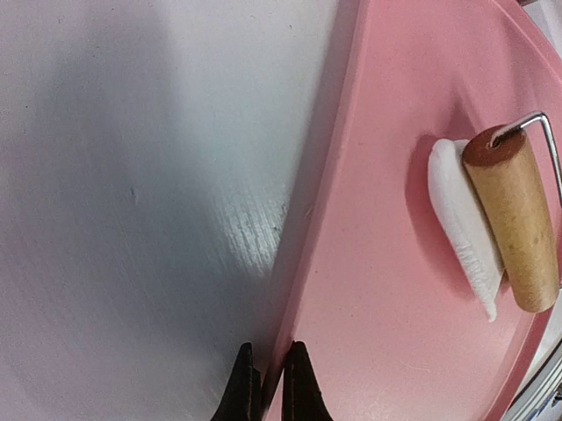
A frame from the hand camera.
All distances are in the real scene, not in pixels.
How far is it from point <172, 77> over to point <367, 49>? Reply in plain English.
About 6.9cm.
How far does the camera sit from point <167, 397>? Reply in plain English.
9.1cm or so.
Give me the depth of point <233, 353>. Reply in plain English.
I'd estimate 9.6cm.
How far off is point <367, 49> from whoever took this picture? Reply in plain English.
Around 9.6cm.
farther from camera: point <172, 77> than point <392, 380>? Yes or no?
No
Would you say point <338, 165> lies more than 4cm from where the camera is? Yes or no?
Yes
